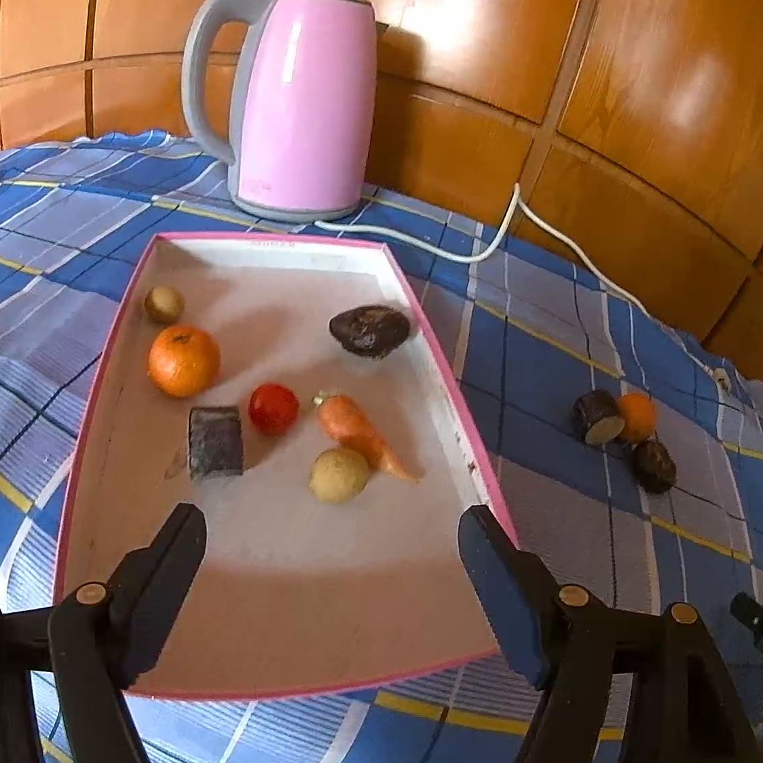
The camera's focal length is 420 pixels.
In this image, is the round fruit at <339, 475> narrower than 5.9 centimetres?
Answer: yes
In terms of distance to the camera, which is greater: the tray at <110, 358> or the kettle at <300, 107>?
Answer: The more distant is the kettle.
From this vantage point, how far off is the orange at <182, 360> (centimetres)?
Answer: It's roughly 20.0 centimetres from the lens.
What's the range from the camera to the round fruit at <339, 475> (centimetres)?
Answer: The depth is 18.3 centimetres.
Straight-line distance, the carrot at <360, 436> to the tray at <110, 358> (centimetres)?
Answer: Looks like 14.0 centimetres.
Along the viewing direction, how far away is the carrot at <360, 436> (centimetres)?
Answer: Its depth is about 20.6 centimetres.
